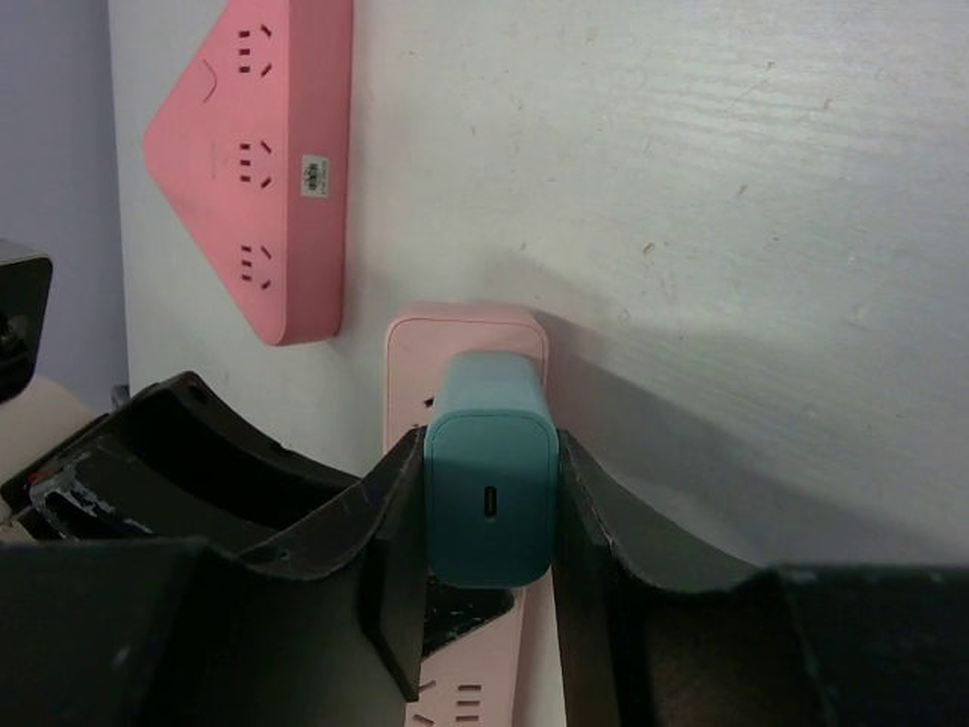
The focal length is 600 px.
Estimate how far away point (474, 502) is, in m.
0.124
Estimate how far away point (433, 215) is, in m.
0.214
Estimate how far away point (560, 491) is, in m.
0.123
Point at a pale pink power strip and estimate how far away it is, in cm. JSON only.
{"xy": [247, 140], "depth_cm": 24.0}
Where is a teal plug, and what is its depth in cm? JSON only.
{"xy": [492, 438], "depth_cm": 12.1}
